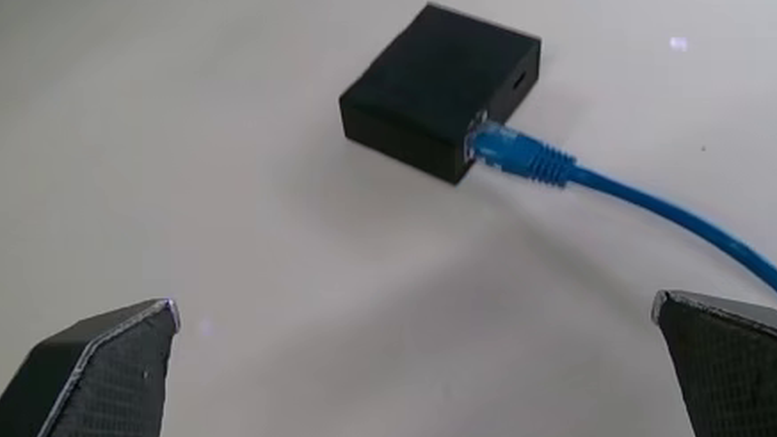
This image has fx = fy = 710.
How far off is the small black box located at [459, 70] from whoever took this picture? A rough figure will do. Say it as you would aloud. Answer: Twenty-two centimetres.
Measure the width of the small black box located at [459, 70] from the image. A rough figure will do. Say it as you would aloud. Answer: Five centimetres.
